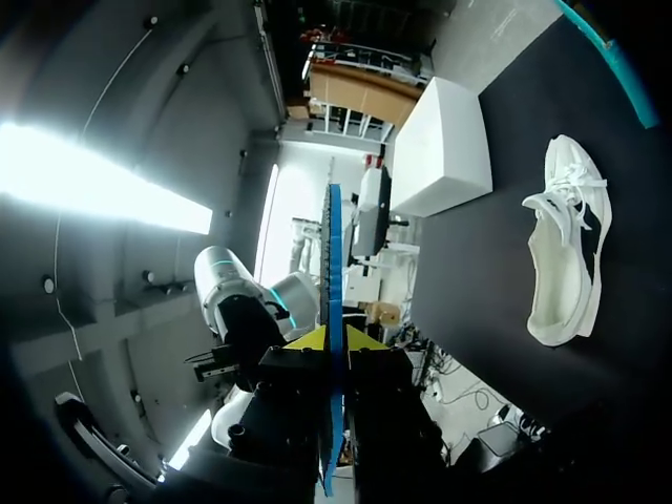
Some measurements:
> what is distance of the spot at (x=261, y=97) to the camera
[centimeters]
The spot at (x=261, y=97) sits about 342.7 cm away.
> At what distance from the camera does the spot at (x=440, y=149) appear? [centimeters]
About 39.9 cm from the camera.
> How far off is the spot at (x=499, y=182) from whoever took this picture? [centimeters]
I'd say 37.7 cm.
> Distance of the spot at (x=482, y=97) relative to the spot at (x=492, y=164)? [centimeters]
Close to 21.3 cm.
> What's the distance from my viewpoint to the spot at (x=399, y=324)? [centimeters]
About 235.8 cm.
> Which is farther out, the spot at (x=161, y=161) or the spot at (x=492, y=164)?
The spot at (x=161, y=161) lies farther out.
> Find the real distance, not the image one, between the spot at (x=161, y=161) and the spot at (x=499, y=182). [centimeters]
About 310.0 cm.
